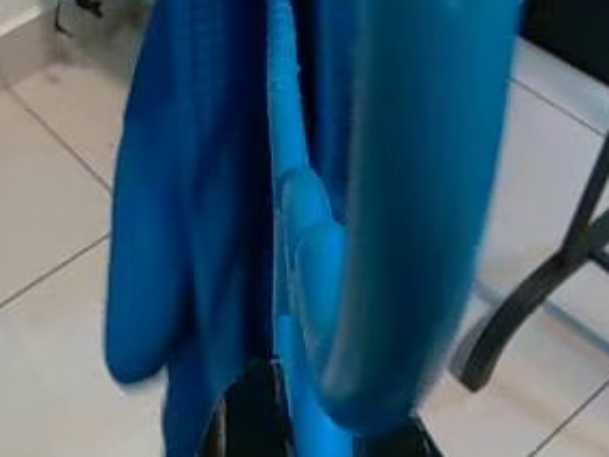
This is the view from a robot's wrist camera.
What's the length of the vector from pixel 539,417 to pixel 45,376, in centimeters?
Straight line: 57.0 cm.
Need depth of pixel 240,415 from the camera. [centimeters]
Around 7.7 cm.
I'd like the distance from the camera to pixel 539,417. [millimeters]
That's 970 mm.
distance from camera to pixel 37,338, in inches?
I'd estimate 41.0 in.
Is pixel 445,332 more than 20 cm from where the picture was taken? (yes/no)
No
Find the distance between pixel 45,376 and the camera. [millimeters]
It's roughly 1007 mm from the lens.
